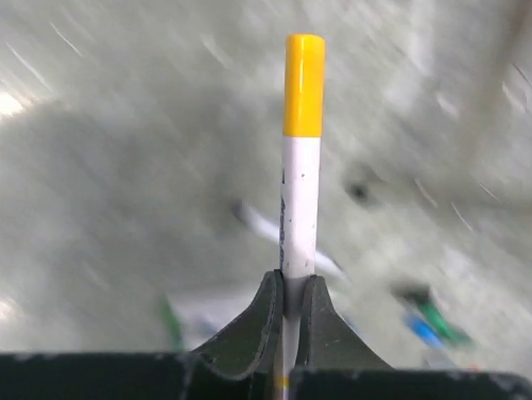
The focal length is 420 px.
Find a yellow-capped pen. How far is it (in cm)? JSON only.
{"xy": [305, 50], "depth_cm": 11.9}
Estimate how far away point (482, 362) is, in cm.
40.7
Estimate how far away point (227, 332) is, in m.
0.091
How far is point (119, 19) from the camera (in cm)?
19.2
